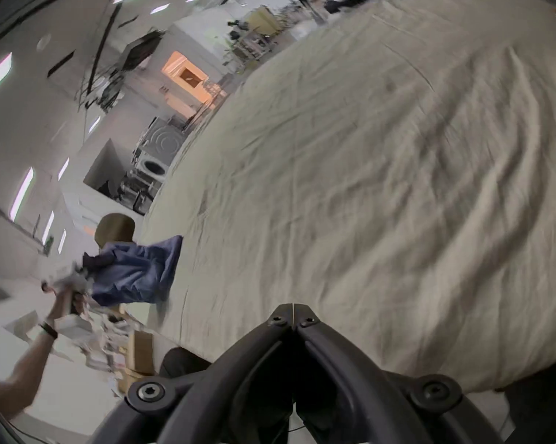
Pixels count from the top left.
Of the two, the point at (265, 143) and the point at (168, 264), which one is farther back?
The point at (168, 264)
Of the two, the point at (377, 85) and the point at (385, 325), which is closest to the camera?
The point at (385, 325)
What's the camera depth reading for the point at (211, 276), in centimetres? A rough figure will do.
29 centimeters
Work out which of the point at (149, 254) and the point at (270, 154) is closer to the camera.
The point at (270, 154)
